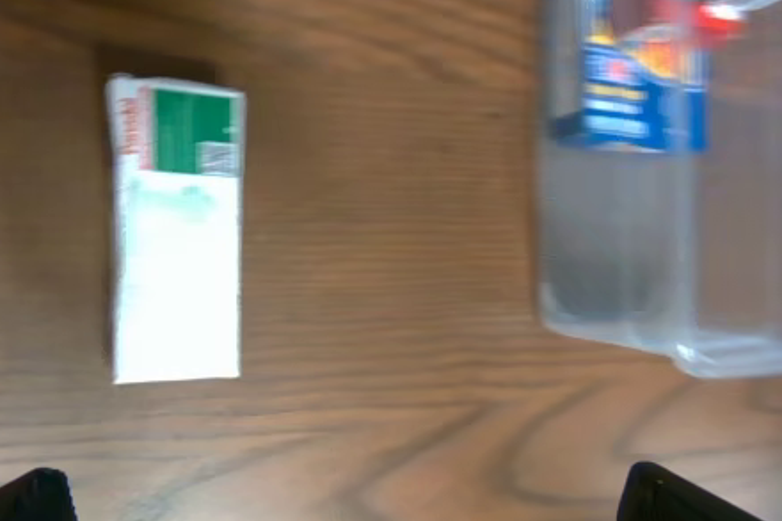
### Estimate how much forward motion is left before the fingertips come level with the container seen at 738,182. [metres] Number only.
0.335

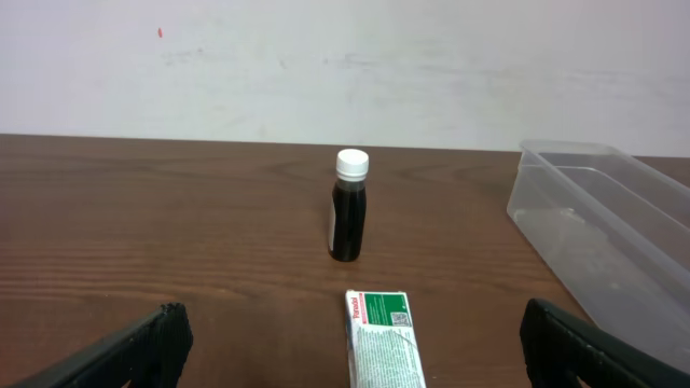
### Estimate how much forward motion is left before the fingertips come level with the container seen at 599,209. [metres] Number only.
0.200

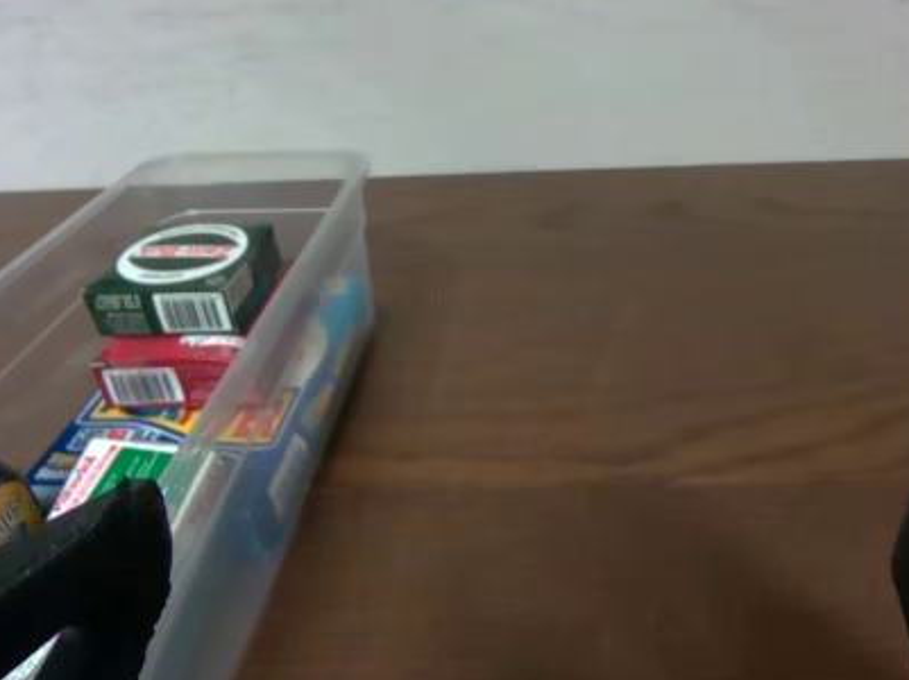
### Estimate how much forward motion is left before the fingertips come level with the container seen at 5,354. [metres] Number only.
0.186

